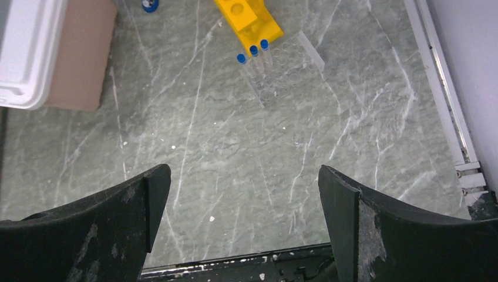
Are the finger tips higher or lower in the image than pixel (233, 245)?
Higher.
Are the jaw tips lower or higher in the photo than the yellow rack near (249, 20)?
Lower.
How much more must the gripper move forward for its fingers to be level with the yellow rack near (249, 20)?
32.8 cm.
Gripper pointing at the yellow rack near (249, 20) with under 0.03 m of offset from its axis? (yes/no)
No.
